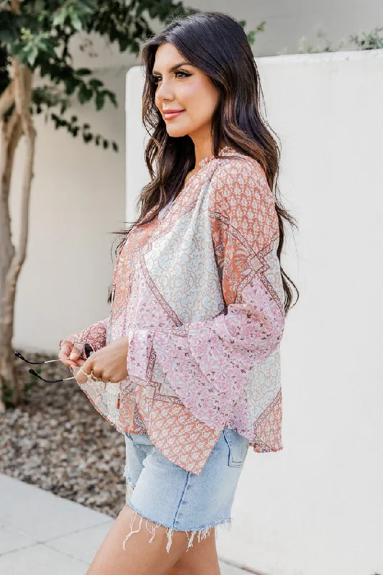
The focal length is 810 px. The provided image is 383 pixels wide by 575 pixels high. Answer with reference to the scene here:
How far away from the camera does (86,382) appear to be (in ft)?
6.87

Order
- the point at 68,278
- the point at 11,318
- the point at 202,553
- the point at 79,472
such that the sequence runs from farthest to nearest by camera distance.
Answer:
the point at 68,278 → the point at 11,318 → the point at 79,472 → the point at 202,553

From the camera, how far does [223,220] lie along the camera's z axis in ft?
5.72

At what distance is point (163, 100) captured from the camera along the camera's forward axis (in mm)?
1920

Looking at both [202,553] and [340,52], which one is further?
[340,52]

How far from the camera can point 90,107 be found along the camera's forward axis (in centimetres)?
654

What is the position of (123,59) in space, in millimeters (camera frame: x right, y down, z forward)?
(-515, -1739, 6152)

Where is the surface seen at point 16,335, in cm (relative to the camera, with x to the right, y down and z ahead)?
(-159, 43, 733)

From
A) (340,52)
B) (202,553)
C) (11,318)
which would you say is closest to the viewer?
(202,553)

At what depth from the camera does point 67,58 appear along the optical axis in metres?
6.46

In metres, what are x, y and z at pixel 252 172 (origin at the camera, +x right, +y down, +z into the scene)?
(0.13, -0.25, 1.77)

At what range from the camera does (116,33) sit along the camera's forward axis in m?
5.08

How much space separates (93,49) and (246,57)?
4663 mm

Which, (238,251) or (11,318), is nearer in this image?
(238,251)

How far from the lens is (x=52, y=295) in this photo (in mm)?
7035

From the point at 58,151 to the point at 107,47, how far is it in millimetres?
1090

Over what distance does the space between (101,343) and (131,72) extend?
1609mm

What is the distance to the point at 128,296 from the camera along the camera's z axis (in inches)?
76.6

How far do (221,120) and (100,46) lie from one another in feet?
15.4

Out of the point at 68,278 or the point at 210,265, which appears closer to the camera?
the point at 210,265

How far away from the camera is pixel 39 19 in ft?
13.4

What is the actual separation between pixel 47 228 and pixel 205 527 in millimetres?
5419

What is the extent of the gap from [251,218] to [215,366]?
12.9 inches
